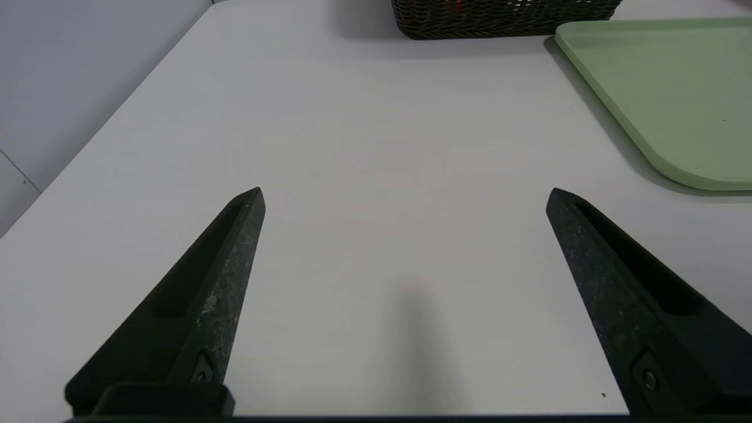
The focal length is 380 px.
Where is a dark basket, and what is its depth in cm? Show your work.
Position in the image: (432, 19)
Edge pixels: (396, 19), (603, 19)
Span in the image = 603 − 396 = 207 px
Real span ≈ 22.3 cm
Distance from the camera = focal length × real span ÷ span in the image = 380 × 22.3 ÷ 207 = 40.9 cm
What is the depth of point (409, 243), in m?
0.230
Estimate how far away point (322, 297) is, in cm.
20.7
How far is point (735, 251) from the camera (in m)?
0.218
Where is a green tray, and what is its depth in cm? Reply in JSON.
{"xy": [664, 69], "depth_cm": 35.4}
